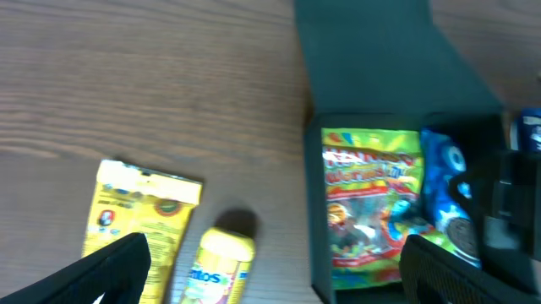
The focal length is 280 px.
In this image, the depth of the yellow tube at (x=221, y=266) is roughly 257 millimeters.
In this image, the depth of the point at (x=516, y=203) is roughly 167 millimeters.
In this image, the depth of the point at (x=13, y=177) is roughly 317 millimeters.
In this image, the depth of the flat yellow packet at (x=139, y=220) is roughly 285 millimeters.
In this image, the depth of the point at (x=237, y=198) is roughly 328 millimeters.
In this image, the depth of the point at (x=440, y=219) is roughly 296 millimeters.
